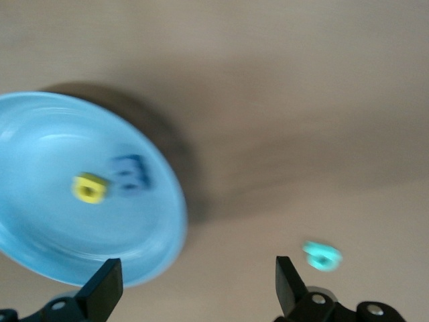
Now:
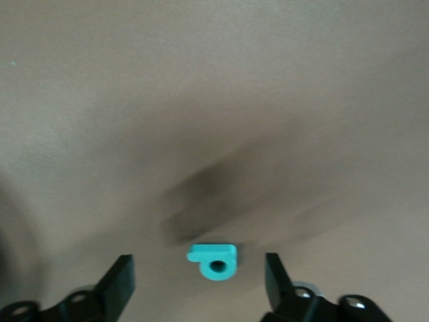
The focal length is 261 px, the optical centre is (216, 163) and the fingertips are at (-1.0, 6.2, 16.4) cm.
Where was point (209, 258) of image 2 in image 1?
[319, 254]
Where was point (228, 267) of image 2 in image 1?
[329, 262]
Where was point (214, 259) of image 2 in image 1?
[322, 255]
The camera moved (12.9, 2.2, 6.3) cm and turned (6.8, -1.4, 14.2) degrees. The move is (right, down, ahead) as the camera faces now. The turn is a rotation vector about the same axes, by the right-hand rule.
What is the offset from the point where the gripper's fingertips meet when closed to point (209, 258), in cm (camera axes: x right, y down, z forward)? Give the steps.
In image 1: (319, 254)
Lens distortion: small
Corrected for the turn = (319, 254) rotated by (-6.8, 1.4, -14.2) degrees = (355, 260)
Shift in x = 355 - 209 = 146 px
Pixels from centre = 355 - 216 = 139 px
Depth = (focal length * move right - pixels from centre * move ahead) / shift = (261 * 12.9 - 139 * 6.3) / 146 = (3366.9 - 875.7) / 146 = 2491.2 / 146 = 17.1 cm
Right of the camera = (x - centre x) * depth / focal length = (209 - 216) * 17.1 / 261 = -0.5 cm
Down from the camera = (y - centre y) * depth / focal length = (258 - 163) * 17.1 / 261 = 6.2 cm
From the fingertips = (right, down, depth) - fingertips = (-0.5, 6.2, 17.1) - (-1.0, 6.2, 16.4) = (0.5, 0.0, 0.7) cm
Between the fingers? maybe
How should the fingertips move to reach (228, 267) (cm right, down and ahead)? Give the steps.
In image 1: (329, 262)
Lens distortion: small
Corrected for the turn = (329, 262) rotated by (-6.8, 1.4, -14.2) degrees = (368, 266)
Shift in x = 368 - 228 = 140 px
Pixels from centre = 368 - 216 = 152 px
Depth = (focal length * move right - pixels from centre * move ahead) / shift = (261 * 12.9 - 152 * 6.3) / 140 = (3366.9 - 957.6) / 140 = 2409.3 / 140 = 17.2 cm
Right of the camera = (x - centre x) * depth / focal length = (228 - 216) * 17.2 / 261 = 0.8 cm
Down from the camera = (y - centre y) * depth / focal length = (267 - 163) * 17.2 / 261 = 6.9 cm
From the fingertips = (right, down, depth) - fingertips = (0.8, 6.9, 17.2) - (-1.0, 6.2, 16.4) = (1.8, 0.7, 0.8) cm
Between the fingers? maybe
